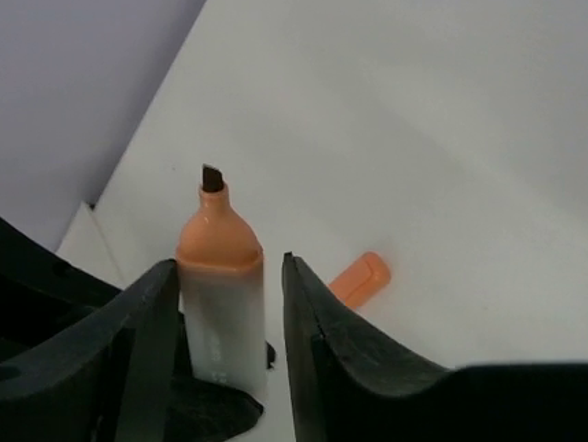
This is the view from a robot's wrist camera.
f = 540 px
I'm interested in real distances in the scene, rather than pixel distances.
Query: What distance is there between pixel (x=51, y=63) and pixel (x=431, y=327)?
Result: 45.2 centimeters.
Query: From the camera, how far is pixel (x=339, y=327)?
Result: 9.6 centimeters.
Query: Please tell me whether pixel (x=176, y=317) or pixel (x=51, y=63) is farther from the camera.
Result: Pixel (x=51, y=63).
Query: Give the 3D distance separating pixel (x=544, y=389) and pixel (x=339, y=327).
Result: 6.3 centimeters.
